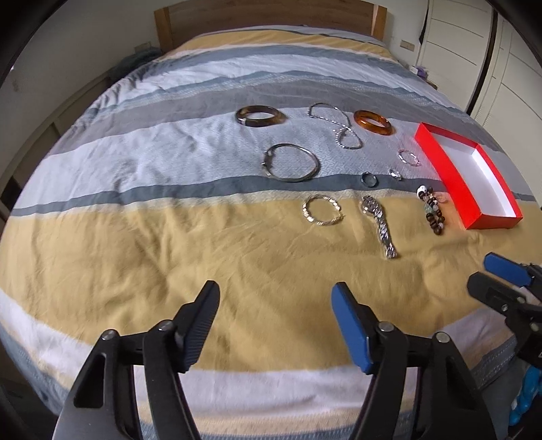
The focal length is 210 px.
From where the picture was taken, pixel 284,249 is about 18 centimetres away.
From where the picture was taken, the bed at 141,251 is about 18 centimetres away.
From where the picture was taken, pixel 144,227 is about 20 centimetres away.
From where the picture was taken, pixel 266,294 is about 16 centimetres away.
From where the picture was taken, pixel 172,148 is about 27 centimetres away.
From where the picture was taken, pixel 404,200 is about 22 centimetres away.
